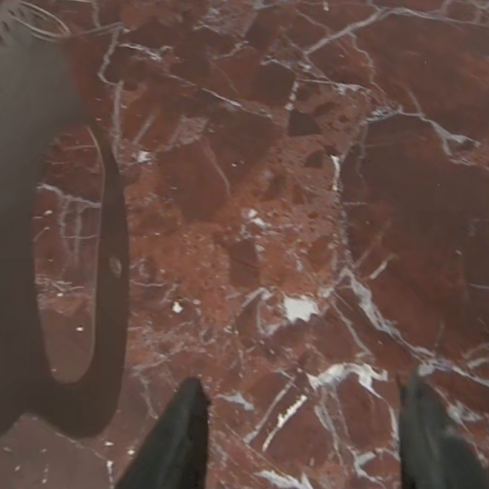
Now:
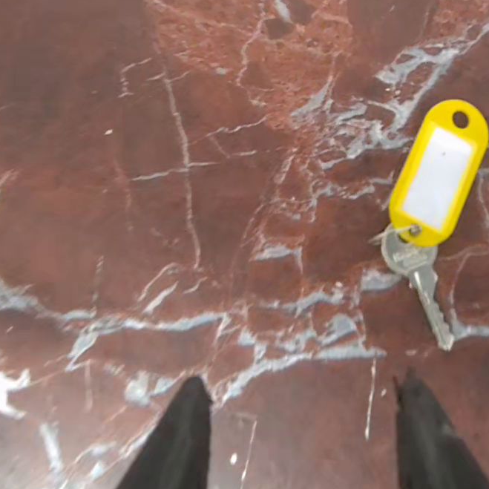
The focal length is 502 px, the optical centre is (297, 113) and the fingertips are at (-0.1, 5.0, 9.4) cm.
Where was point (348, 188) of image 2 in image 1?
out of view
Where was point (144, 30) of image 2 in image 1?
[488, 203]
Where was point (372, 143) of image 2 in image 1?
out of view
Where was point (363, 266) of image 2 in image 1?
out of view
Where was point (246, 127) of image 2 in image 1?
out of view
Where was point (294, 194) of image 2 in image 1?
out of view
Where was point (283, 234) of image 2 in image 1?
out of view
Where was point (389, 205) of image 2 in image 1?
out of view
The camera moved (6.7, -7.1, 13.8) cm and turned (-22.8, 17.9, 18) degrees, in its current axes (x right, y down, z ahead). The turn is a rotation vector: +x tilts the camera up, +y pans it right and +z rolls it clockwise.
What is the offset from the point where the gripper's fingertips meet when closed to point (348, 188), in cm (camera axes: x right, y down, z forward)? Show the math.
Same point in image 1: out of view, so can't triangulate
Depth by eye ≈ 17.2 cm
Right of the camera ≈ 1.7 cm
Down from the camera ≈ 2.4 cm
Offset = (right, down, depth) - fingertips = (1.7, 2.4, 17.2) - (-0.1, 5.0, 9.4) = (1.8, -2.6, 7.8) cm
Between the fingers? no
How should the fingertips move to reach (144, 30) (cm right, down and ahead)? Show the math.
Same point in image 1: (488, 203)
Lens distortion: small
With the camera's turn undone = (488, 203) rotated by (22.8, -17.9, -18) degrees = (312, -35)
Parallax in x = 312 - 144 = 168 px
Pixels from centre = 312 - 297 = 15 px
Depth = (focal length · move right - pixels from centre · move ahead) / parallax = (502 · 6.7 - 15 · 13.8) / 168 = (3363.4 - 207) / 168 = 3156.4 / 168 = 18.8 cm
Right of the camera ≈ -5.7 cm
Down from the camera ≈ -2.9 cm
Offset = (right, down, depth) - fingertips = (-5.7, -2.9, 18.8) - (-0.1, 5.0, 9.4) = (-5.6, -7.9, 9.4) cm
Between the fingers? no
